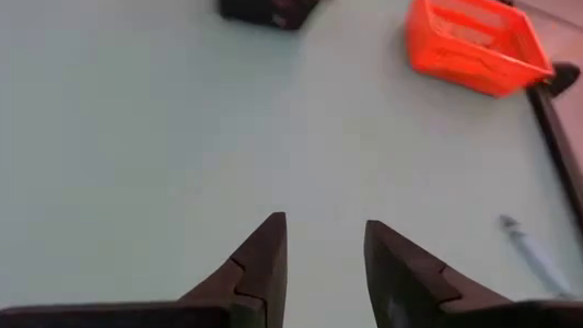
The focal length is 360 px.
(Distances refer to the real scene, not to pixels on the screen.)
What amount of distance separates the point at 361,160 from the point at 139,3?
0.246 m

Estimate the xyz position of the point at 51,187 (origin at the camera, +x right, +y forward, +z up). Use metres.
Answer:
(-0.144, 0.212, -0.014)

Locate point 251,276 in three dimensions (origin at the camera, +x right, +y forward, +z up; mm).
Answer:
(-8, 68, -22)

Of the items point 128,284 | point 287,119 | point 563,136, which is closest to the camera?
point 128,284

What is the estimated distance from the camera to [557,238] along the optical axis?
327 millimetres

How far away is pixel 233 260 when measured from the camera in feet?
0.246

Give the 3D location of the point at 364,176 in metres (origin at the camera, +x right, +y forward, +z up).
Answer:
(0.061, 0.297, -0.011)

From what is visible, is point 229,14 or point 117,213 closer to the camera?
point 117,213

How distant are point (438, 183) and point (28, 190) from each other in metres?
0.309

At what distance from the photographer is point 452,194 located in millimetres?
317

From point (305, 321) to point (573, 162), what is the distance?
0.382 m

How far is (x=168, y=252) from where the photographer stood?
21.1 cm

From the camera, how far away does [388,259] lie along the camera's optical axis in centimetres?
8.2

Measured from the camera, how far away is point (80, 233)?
20.1cm

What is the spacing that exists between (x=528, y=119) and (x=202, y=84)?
15.56 inches

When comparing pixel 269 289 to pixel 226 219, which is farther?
pixel 226 219

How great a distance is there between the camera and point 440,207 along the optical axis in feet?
0.996

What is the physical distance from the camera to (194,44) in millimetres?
321

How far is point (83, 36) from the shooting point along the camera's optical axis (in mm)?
286

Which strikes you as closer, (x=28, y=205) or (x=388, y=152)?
(x=28, y=205)

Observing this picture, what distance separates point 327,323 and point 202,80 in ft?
0.696

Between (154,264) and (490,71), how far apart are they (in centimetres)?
38.9

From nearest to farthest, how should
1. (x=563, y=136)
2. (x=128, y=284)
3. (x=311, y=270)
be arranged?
(x=128, y=284) < (x=311, y=270) < (x=563, y=136)
